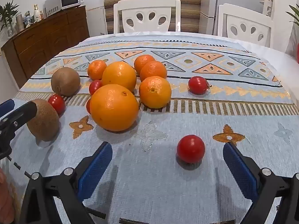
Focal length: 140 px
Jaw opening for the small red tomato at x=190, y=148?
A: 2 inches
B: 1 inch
B: 1 inch
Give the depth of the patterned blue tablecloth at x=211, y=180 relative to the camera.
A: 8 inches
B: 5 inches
B: 5 inches
